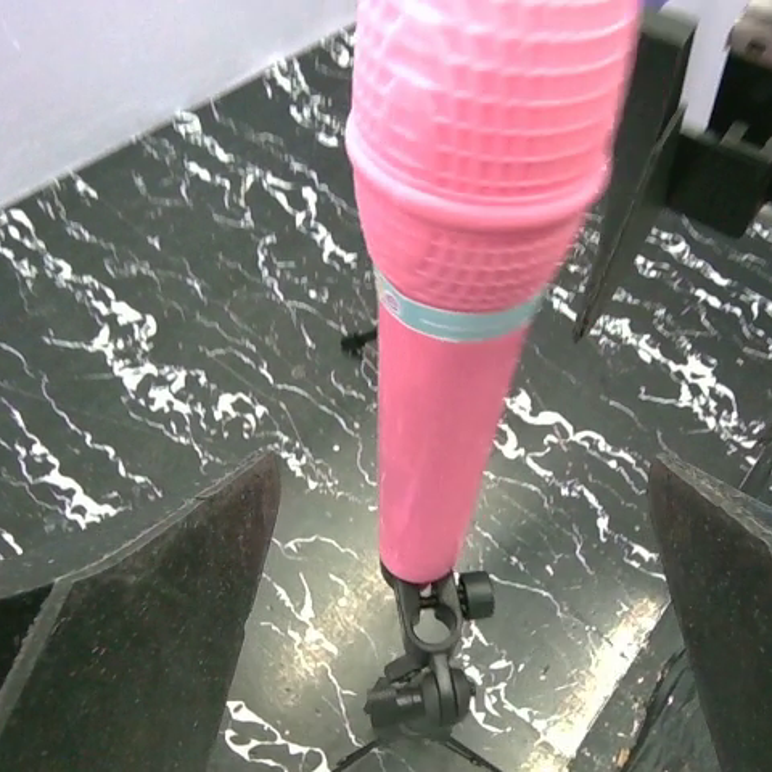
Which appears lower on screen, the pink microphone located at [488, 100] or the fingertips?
the fingertips
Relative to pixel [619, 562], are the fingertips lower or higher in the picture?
higher
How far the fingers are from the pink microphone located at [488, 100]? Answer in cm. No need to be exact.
9
